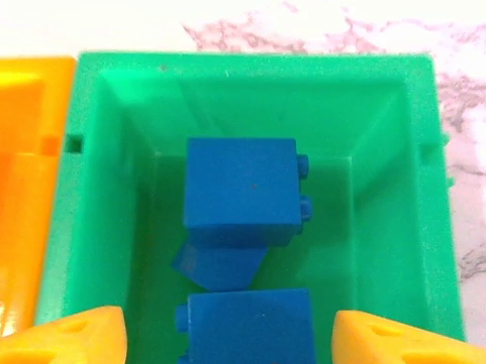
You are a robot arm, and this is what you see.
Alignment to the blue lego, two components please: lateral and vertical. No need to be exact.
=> Slide 0 inches right and 1 inch down.
